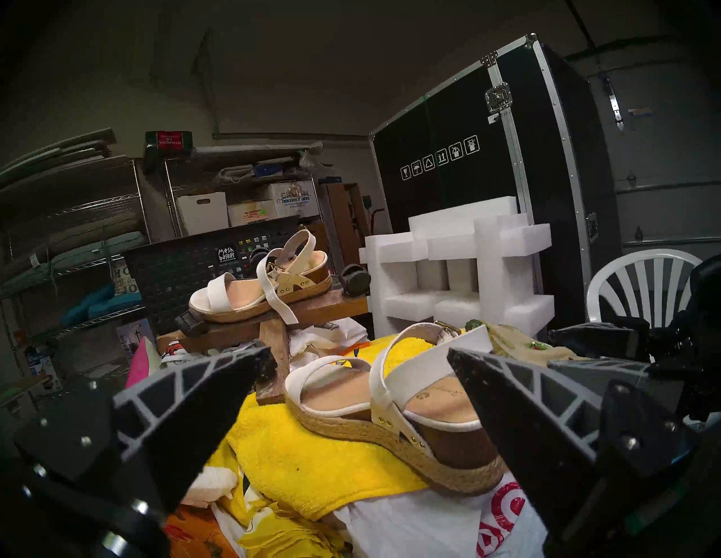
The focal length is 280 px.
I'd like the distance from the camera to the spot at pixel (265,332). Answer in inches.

16.9 in.

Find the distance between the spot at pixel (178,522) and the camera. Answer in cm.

19.6 cm.

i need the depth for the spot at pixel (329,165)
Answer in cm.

281.3 cm.

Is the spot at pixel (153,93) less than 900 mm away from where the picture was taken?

No.

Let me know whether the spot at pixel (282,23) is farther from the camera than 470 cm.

No.

